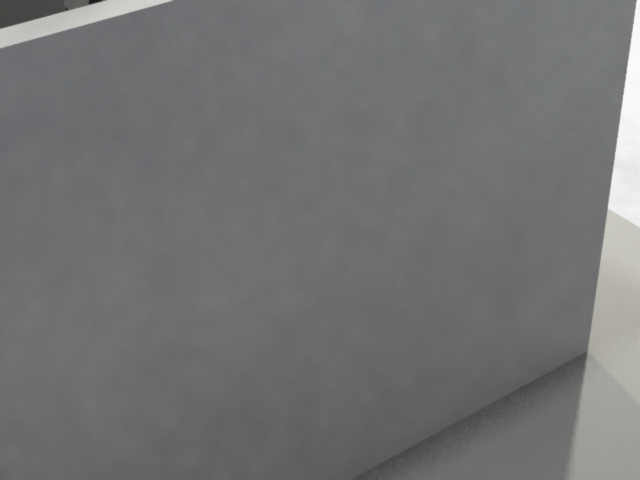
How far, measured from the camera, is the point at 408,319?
43.1cm

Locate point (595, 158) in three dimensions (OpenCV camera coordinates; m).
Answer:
(0.111, -0.033, 0.454)

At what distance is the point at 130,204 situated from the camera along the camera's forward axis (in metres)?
0.330

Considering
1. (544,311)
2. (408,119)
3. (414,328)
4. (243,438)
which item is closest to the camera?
(408,119)

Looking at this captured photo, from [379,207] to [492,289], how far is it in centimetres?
8.4

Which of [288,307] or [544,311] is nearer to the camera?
[288,307]

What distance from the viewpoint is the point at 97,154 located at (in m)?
0.315

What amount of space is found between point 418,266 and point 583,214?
89 mm

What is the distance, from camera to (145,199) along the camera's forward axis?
0.332 meters

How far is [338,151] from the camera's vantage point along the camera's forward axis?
1.210 feet

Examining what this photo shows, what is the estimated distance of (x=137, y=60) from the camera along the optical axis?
309mm

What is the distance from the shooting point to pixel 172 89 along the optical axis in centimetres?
32.0

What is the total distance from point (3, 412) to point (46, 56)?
112 millimetres

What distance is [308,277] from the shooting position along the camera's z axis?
1.273ft

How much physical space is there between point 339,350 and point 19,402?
0.407 feet

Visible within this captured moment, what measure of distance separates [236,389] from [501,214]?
0.124 metres

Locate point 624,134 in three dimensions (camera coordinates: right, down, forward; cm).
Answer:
(64.0, -22.2, 237.5)

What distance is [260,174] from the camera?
1.160 ft

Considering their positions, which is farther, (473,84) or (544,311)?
(544,311)

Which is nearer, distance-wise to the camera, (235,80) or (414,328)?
(235,80)

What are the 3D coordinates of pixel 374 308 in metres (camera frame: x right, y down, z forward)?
(0.020, 0.025, 0.416)

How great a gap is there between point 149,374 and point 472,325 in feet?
0.488

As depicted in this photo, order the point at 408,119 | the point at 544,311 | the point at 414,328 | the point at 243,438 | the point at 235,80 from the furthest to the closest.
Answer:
the point at 544,311, the point at 414,328, the point at 243,438, the point at 408,119, the point at 235,80
